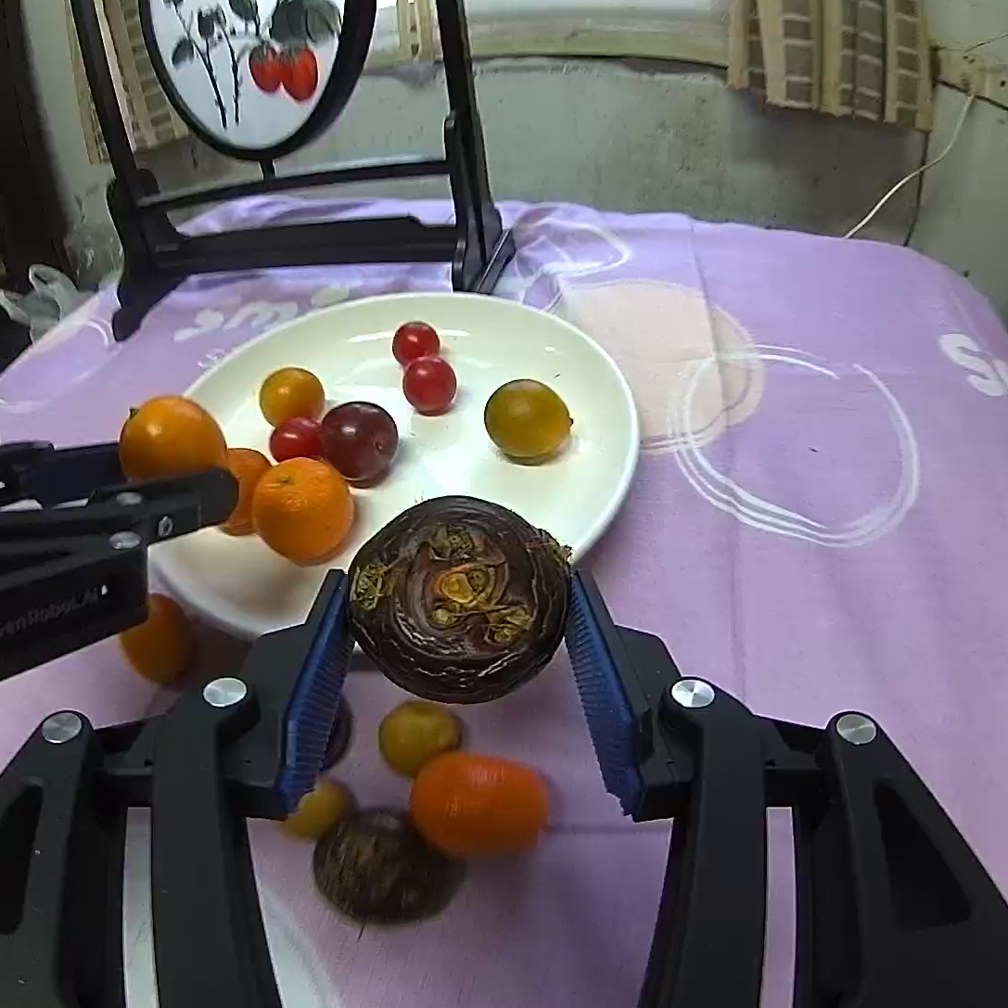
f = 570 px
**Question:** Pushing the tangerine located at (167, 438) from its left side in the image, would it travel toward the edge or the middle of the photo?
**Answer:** the middle

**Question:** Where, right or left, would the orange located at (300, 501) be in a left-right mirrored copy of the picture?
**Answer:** right

